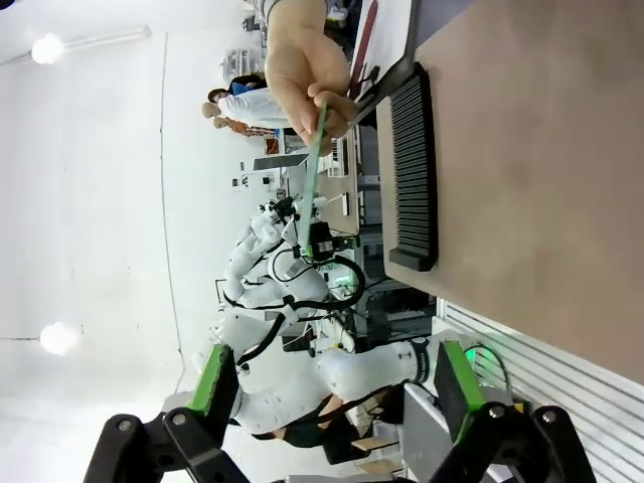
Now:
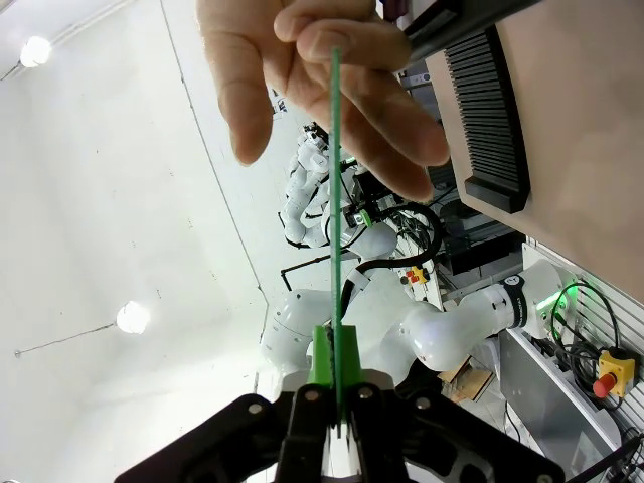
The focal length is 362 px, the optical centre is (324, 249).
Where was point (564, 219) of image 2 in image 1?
[460, 275]
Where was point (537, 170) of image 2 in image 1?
[445, 239]
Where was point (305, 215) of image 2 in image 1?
[244, 281]
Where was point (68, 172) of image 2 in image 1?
[32, 181]
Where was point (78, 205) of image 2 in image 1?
[31, 216]
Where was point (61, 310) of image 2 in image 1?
out of view
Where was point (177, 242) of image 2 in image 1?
[113, 283]
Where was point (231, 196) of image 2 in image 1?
[175, 255]
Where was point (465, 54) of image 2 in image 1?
[408, 150]
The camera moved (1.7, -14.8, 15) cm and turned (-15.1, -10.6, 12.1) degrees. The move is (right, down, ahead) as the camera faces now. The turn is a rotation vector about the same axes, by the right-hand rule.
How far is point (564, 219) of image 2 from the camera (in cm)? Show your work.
In image 1: (460, 275)
Lens distortion: too large to triangulate
Depth by eye: about 47.1 cm
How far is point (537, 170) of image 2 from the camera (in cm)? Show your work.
In image 1: (445, 239)
Lens distortion: too large to triangulate
Depth by eye: about 50.4 cm
